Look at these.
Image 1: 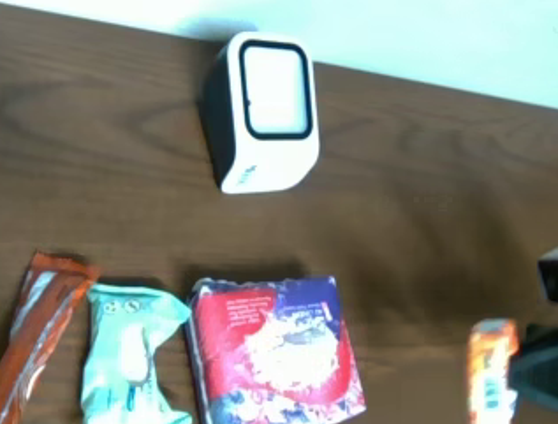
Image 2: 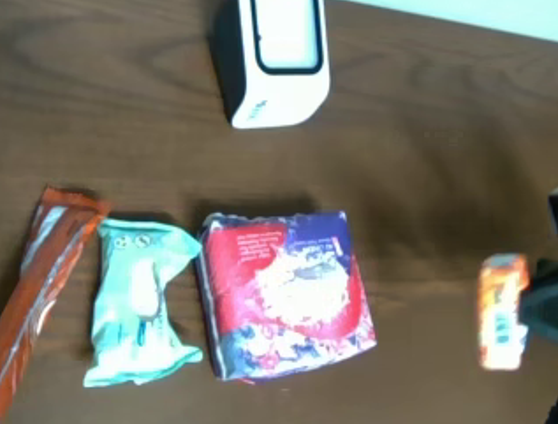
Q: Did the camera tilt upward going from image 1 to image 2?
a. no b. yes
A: a
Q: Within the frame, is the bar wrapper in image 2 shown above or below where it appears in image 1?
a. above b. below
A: a
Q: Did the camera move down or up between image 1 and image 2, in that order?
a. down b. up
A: a
